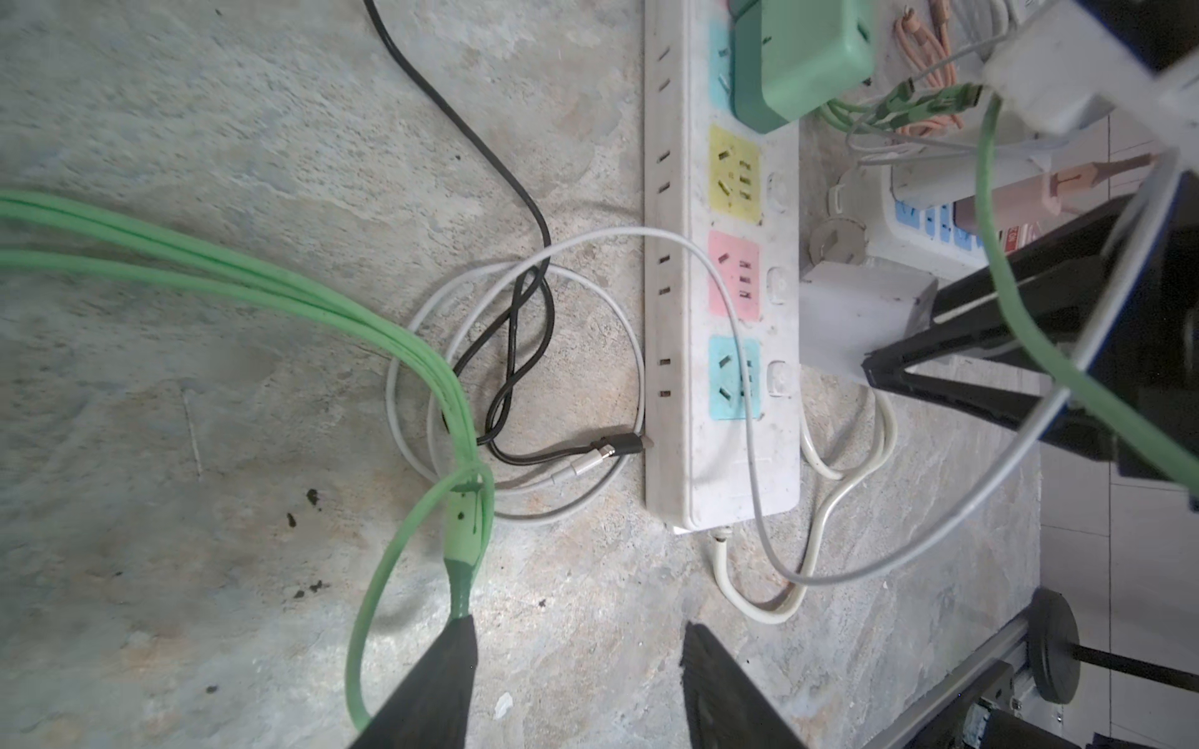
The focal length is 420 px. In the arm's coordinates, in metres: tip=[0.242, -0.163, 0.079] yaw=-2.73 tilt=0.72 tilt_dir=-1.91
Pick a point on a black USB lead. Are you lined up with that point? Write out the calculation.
Black USB lead: at (615, 447)
Where the gripper would land if it went straight down: (473, 550)
Gap right in the image ≈ 0.061 m
Gap up in the image ≈ 0.035 m
Image right, in the arm's axes = (cos(yaw), sin(yaw)) = (cos(-2.73), sin(-2.73)) = (-0.916, -0.400)
Image up, in the arm's axes = (-sin(yaw), cos(yaw)) = (0.400, -0.916)
Move = gap right × image right + gap up × image up = 0.061 × (-0.916, -0.400) + 0.035 × (0.400, -0.916) = (-0.042, -0.056) m
Goal = tip + move = (0.242, -0.163) + (-0.042, -0.056) = (0.200, -0.219) m
Distance to move = √((-0.042)² + (-0.056)²) = 0.070 m
Lined up (within 0.02 m)? 0.070 ≥ 0.02, so no
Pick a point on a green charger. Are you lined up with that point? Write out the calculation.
Green charger: at (799, 59)
Where the gripper would land if it went straight down: (473, 550)
Gap right in the image ≈ 0.104 m
Gap up in the image ≈ 0.175 m
Image right, in the arm's axes = (cos(yaw), sin(yaw)) = (cos(-2.73), sin(-2.73)) = (-0.916, -0.400)
Image up, in the arm's axes = (-sin(yaw), cos(yaw)) = (0.400, -0.916)
Move = gap right × image right + gap up × image up = 0.104 × (-0.916, -0.400) + 0.175 × (0.400, -0.916) = (-0.025, -0.202) m
Goal = tip + move = (0.242, -0.163) + (-0.025, -0.202) = (0.217, -0.365) m
Distance to move = √((-0.025)² + (-0.202)²) = 0.204 m
Lined up (within 0.02 m)? 0.204 ≥ 0.02, so no
